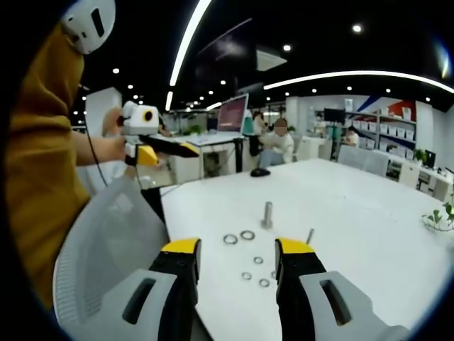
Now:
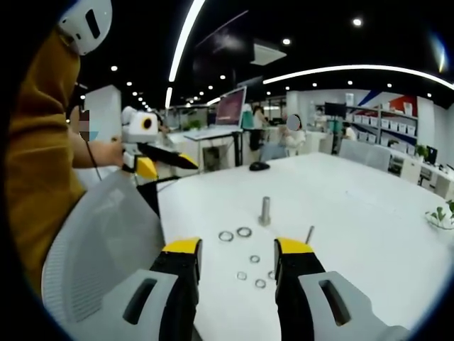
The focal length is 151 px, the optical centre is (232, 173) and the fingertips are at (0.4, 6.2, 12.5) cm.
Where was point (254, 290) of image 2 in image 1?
[258, 289]
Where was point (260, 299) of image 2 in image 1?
[263, 299]
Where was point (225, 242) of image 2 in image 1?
[229, 245]
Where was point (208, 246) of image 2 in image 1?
[211, 248]
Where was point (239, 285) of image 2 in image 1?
[243, 286]
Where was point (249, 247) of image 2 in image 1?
[252, 249]
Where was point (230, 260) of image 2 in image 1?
[235, 261]
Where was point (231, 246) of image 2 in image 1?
[235, 249]
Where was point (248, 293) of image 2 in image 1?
[252, 293]
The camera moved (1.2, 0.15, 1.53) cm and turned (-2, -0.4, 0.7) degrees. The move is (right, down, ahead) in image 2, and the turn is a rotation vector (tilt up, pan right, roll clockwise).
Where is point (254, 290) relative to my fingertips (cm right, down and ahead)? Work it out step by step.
Same point in image 1: (258, 289)
Lens distortion: too large to triangulate
Estimated depth ≈ 17.5 cm
Right of the camera ≈ 3.3 cm
Down from the camera ≈ 17.6 cm
Offset = (right, down, depth) - fingertips = (3.3, 17.6, 17.5) - (0.4, 6.2, 12.5) = (2.9, 11.4, 5.0) cm
Would the fingertips close on that exact spot? no
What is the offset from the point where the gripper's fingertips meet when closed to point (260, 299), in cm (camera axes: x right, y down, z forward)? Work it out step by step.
Same point in image 1: (263, 299)
Lens distortion: too large to triangulate
Estimated depth ≈ 15.8 cm
Right of the camera ≈ 4.1 cm
Down from the camera ≈ 18.2 cm
Offset = (right, down, depth) - fingertips = (4.1, 18.2, 15.8) - (0.4, 6.2, 12.5) = (3.7, 12.0, 3.3) cm
Would the fingertips close on that exact spot? no
